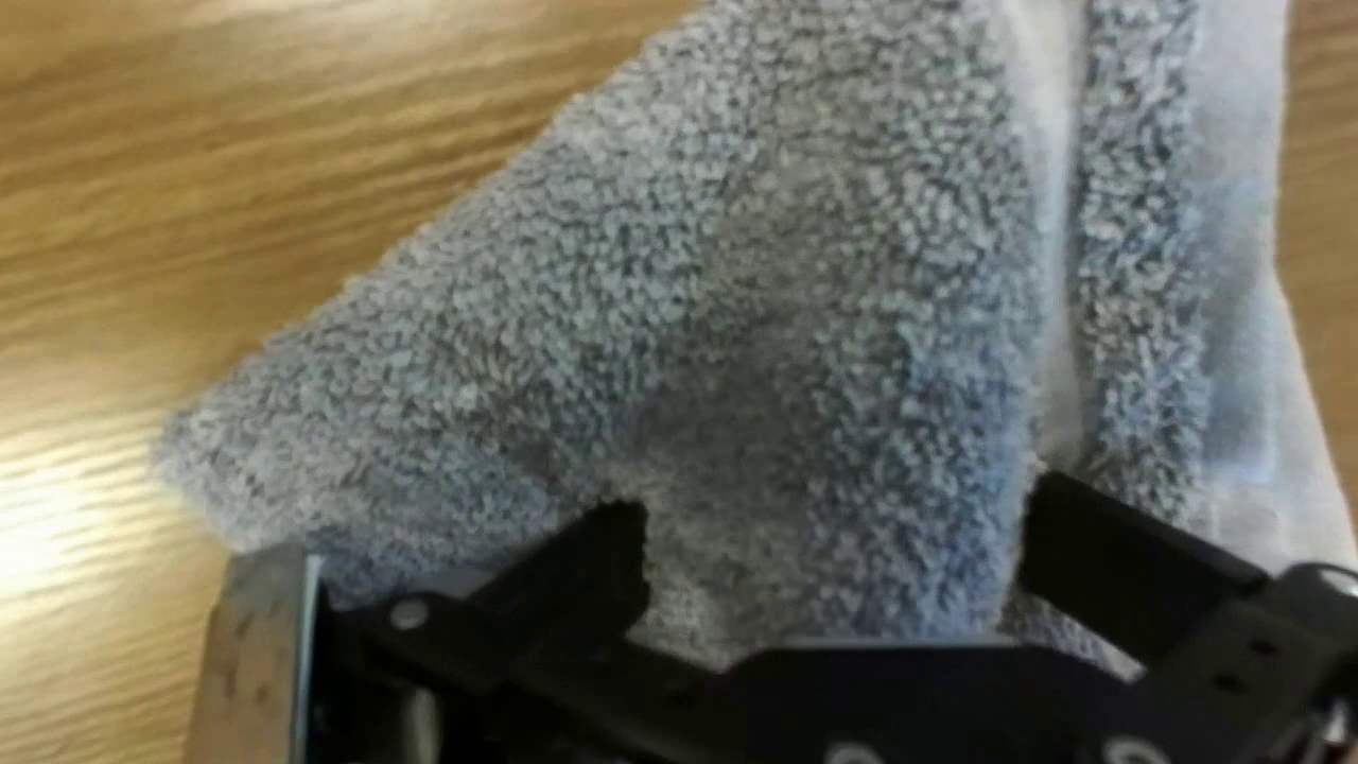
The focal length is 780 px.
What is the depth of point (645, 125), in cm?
11.7
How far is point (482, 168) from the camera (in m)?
0.122
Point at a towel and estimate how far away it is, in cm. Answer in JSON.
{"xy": [594, 275], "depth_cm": 12.0}
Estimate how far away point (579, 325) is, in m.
0.121
